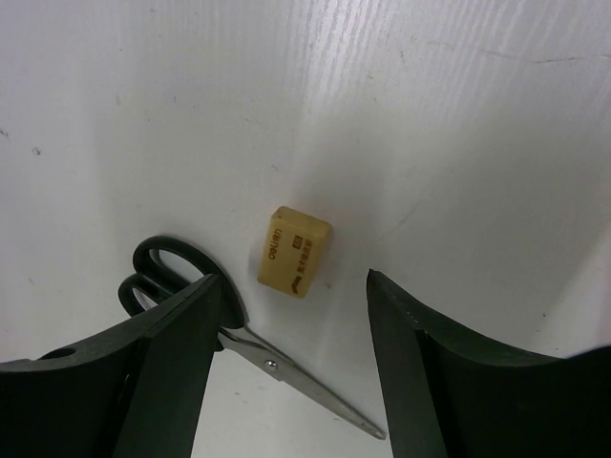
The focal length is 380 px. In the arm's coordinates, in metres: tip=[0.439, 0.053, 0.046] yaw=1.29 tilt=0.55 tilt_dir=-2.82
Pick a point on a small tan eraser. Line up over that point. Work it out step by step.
Small tan eraser: at (298, 236)
Going straight down, the gripper lands at: (297, 275)
Error right in the image ~ 0.001 m
Error up in the image ~ 0.018 m
Image right, in the arm's axes = (cos(yaw), sin(yaw)) = (cos(1.29), sin(1.29)) = (0.277, 0.961)
Image up, in the arm's axes = (-sin(yaw), cos(yaw)) = (-0.961, 0.277)
Move = error right * image right + error up * image up = 0.001 * (0.277, 0.961) + 0.018 * (-0.961, 0.277) = (-0.017, 0.006) m
Target = tip + move = (0.439, 0.053) + (-0.017, 0.006) = (0.422, 0.059) m
Distance to move = sqrt((-0.017)**2 + 0.006**2) = 0.018 m
Lined up before the move (within 0.02 m)? 0.018 < 0.02, so yes
